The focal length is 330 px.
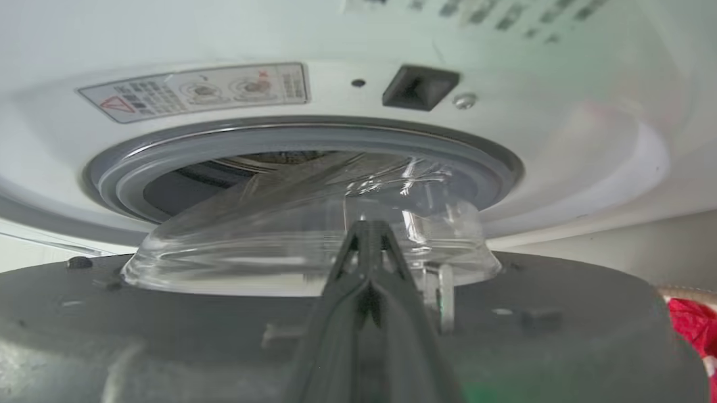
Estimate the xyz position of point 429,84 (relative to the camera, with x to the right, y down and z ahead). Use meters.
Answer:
(0.026, -0.043, 0.124)

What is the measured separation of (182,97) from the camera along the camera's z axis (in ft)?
0.426

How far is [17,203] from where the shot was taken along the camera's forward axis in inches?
9.18

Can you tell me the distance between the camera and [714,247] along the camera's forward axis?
0.394 meters

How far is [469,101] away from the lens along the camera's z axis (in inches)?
5.28

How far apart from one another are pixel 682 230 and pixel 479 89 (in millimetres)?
480

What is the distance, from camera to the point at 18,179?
20.1cm

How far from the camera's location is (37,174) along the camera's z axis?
0.198 meters

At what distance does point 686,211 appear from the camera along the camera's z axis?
0.372 metres

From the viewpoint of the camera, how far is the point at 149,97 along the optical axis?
128mm

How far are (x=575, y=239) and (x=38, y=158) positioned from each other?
0.602m

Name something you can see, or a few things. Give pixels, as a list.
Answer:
- clear glass bowl (258, 241)

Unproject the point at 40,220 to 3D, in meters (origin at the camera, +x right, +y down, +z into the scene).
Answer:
(-0.264, 0.016, 0.271)
